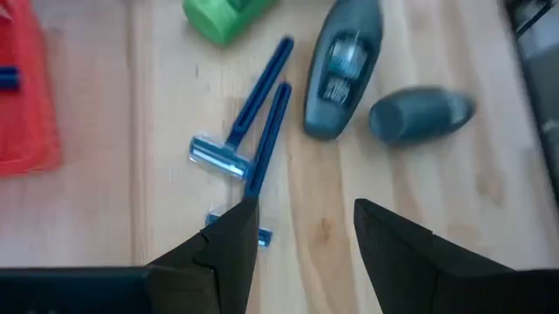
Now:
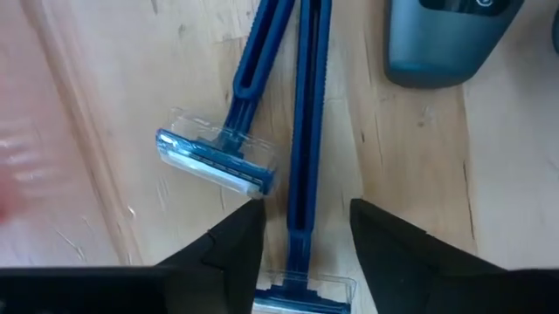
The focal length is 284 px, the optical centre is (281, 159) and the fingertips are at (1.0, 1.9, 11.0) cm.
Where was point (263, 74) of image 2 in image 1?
[249, 121]
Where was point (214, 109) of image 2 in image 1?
[218, 132]
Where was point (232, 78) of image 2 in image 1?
[232, 119]
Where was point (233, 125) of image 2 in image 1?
[229, 144]
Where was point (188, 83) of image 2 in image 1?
[205, 113]
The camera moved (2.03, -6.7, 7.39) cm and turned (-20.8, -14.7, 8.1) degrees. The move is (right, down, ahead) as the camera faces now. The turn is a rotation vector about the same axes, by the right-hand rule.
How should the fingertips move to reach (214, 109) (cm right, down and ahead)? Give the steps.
In image 1: (218, 132)
Lens distortion: small
With the camera's turn undone = (218, 132) rotated by (20.8, 14.7, -8.1) degrees = (279, 26)
Shift in y = 26 − 109 = -83 px
Pixels from centre = 26 − 159 = -133 px
Depth = (focal length × move down − pixels from centre × move ahead) / shift = (284 × (-6.7) − (-133) × 7.39) / (-83) = (-1902.8 − (-982.87)) / (-83) = -919.93 / (-83) = 11.1 cm
Right of the camera = (x − centre x) × depth / focal length = (214 − 281) × 11.1 / 284 = -2.6 cm
Down from the camera = (y − centre y) × depth / focal length = (109 − 159) × 11.1 / 284 = -2.0 cm
From the fingertips = (right, down, depth) − fingertips = (-2.6, -2.0, 11.1) − (1.0, 1.9, 11.0) = (-3.6, -3.9, 0.1) cm
Is that point where the fingertips would close? no
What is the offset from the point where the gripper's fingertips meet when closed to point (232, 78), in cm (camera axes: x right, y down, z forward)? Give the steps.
In image 1: (232, 119)
Lens distortion: small
With the camera's turn undone = (232, 119) rotated by (20.8, 14.7, -8.1) degrees = (291, 7)
Shift in y = 7 − 78 = -71 px
Pixels from centre = 7 − 159 = -152 px
Depth = (focal length × move down − pixels from centre × move ahead) / shift = (284 × (-6.7) − (-152) × 7.39) / (-71) = (-1902.8 − (-1123.28)) / (-71) = -779.52 / (-71) = 11.0 cm
Right of the camera = (x − centre x) × depth / focal length = (232 − 281) × 11.0 / 284 = -1.9 cm
Down from the camera = (y − centre y) × depth / focal length = (78 − 159) × 11.0 / 284 = -3.1 cm
From the fingertips = (right, down, depth) − fingertips = (-1.9, -3.1, 11.0) − (1.0, 1.9, 11.0) = (-2.9, -5.0, 0.0) cm
Is that point where the fingertips would close? no
